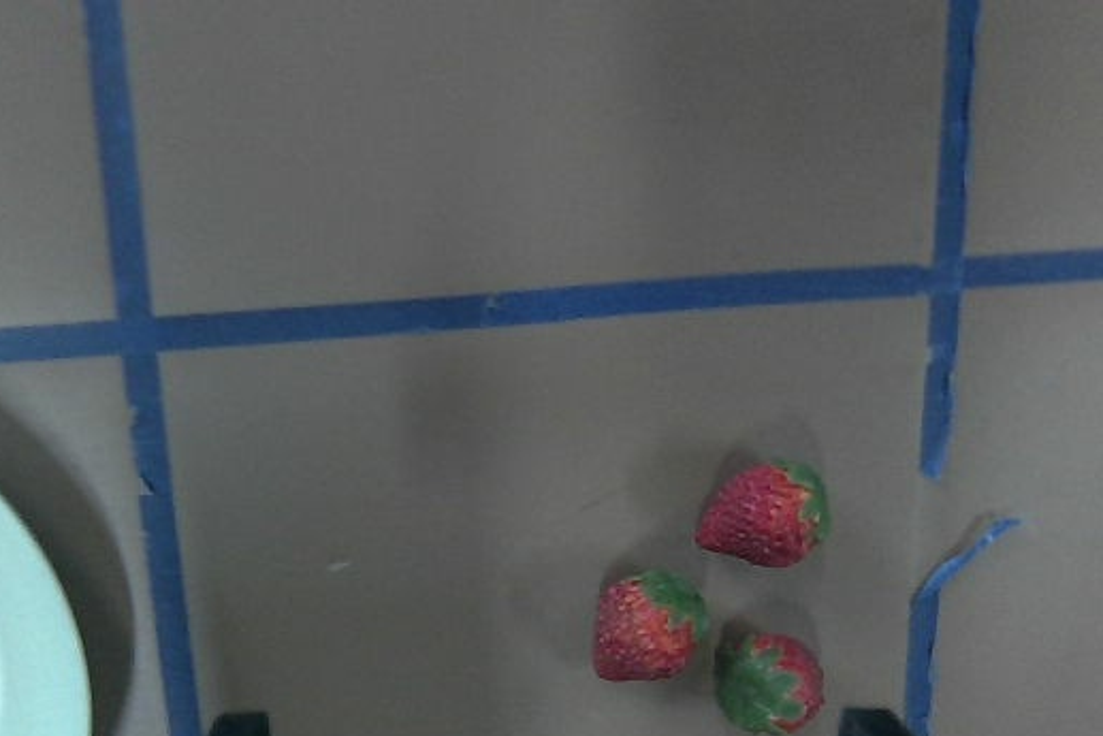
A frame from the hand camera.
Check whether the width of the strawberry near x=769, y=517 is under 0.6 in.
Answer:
no
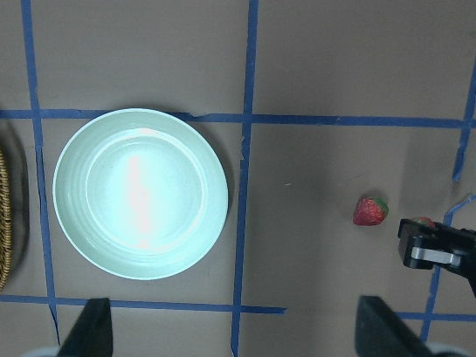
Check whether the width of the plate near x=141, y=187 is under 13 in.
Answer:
yes
